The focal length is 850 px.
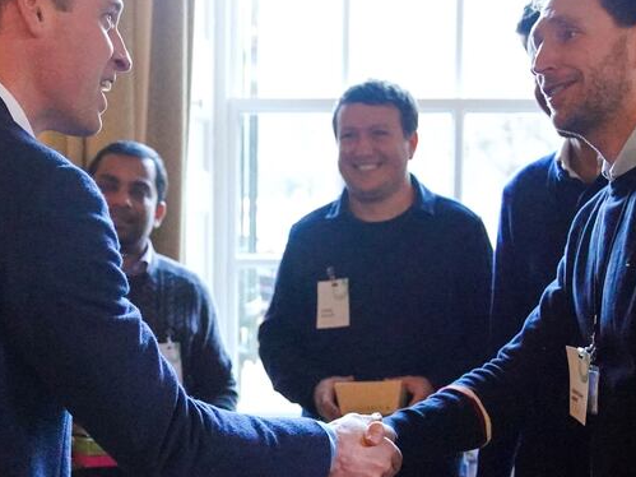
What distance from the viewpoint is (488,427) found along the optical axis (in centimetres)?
201

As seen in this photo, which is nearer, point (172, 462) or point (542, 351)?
point (172, 462)

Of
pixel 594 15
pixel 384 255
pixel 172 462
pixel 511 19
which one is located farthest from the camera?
pixel 511 19

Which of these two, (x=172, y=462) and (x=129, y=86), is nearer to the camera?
(x=172, y=462)

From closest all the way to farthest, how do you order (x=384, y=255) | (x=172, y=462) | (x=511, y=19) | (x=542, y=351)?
(x=172, y=462) → (x=542, y=351) → (x=384, y=255) → (x=511, y=19)

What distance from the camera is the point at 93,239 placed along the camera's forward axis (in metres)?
1.16

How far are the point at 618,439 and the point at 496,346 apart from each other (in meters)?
0.89

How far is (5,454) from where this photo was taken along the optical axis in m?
1.15

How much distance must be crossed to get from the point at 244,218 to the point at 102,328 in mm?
2288

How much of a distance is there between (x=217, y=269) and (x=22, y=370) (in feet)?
7.27

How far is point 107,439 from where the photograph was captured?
4.14 feet

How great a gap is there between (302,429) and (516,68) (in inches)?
91.6

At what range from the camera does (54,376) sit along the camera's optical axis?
1.18m

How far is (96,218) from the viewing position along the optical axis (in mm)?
1172

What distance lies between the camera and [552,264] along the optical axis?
2.25 metres

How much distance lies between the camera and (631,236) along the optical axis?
1462 millimetres

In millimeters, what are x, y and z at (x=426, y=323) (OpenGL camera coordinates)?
(309, -242, -2429)

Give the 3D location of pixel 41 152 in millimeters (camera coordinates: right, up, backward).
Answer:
(-384, 119, -1164)

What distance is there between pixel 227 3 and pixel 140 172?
117cm

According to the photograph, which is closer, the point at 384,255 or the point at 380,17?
the point at 384,255

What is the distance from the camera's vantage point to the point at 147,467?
1.30 metres

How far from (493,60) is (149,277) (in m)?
1.74

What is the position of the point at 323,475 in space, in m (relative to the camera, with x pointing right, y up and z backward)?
(0.01, -0.42, -1.51)
